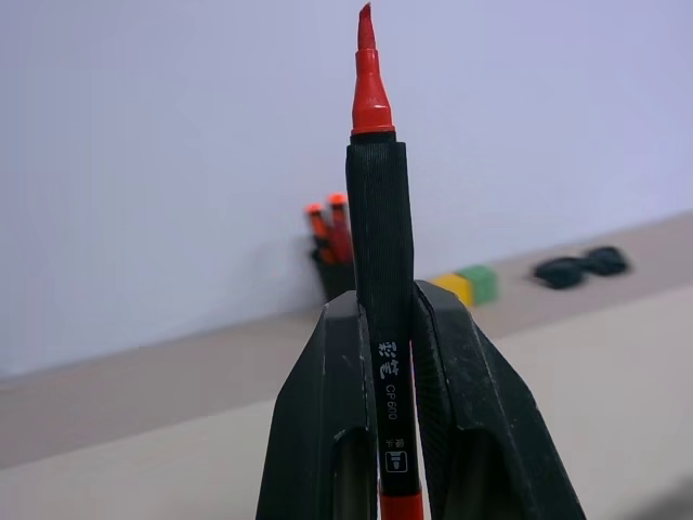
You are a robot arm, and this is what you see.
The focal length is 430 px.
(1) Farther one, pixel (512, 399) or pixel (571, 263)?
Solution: Pixel (571, 263).
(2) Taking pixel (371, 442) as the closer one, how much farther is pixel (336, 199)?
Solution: About 467 mm.
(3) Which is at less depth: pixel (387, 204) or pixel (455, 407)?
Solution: Pixel (455, 407).
